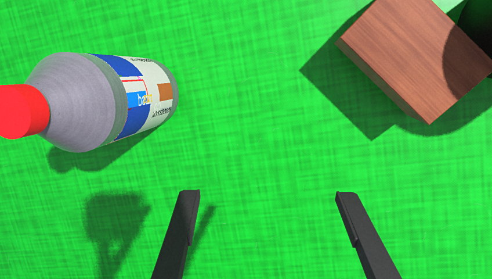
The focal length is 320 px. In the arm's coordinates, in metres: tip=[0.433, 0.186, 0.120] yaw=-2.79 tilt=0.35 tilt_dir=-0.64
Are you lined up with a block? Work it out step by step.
Block: pixel (415, 56)
Spot straight below the gripper: (292, 121)
Gap right in the image ≈ 0.086 m
Gap up in the image ≈ 0.059 m
Image right, in the arm's axes = (cos(yaw), sin(yaw)) = (cos(-2.79), sin(-2.79)) = (-0.939, -0.344)
Image up, in the arm's axes = (-sin(yaw), cos(yaw)) = (0.344, -0.939)
Move = gap right · image right + gap up · image up = 0.086 · (-0.939, -0.344) + 0.059 · (0.344, -0.939) = (-0.060, -0.085) m
Goal = tip + move = (0.433, 0.186) + (-0.060, -0.085) = (0.373, 0.101) m
Length of the move = √((-0.060)² + (-0.085)²) = 0.104 m
Lined up (within 0.02 m)? 0.104 ≥ 0.02, so no
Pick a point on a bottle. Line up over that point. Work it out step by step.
Bottle: pixel (88, 100)
Spot straight below the gripper: (292, 121)
Gap right in the image ≈ -0.124 m
Gap up in the image ≈ 0.027 m
Image right, in the arm's axes = (cos(yaw), sin(yaw)) = (cos(-2.79), sin(-2.79)) = (-0.939, -0.344)
Image up, in the arm's axes = (-sin(yaw), cos(yaw)) = (0.344, -0.939)
Move = gap right · image right + gap up · image up = -0.124 · (-0.939, -0.344) + 0.027 · (0.344, -0.939) = (0.126, 0.017) m
Goal = tip + move = (0.433, 0.186) + (0.126, 0.017) = (0.559, 0.203) m
Length of the move = √(0.126² + 0.017²) = 0.127 m
Lined up before the move (within 0.02 m)? 0.127 ≥ 0.02, so no
